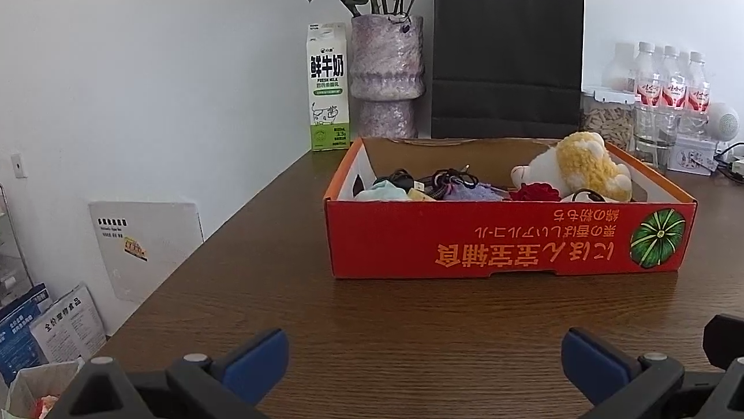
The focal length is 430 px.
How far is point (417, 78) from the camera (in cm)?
71.6
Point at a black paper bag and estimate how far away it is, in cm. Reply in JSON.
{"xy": [507, 51], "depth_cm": 67.2}
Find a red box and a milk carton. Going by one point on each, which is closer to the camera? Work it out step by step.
Red box: pixel (507, 239), depth ≈ 34.2 cm
Milk carton: pixel (328, 95), depth ≈ 73.4 cm
Compare the depths: 34.2 < 73.4
Closer: red box
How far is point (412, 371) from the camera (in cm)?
26.2
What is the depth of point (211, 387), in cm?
7.8
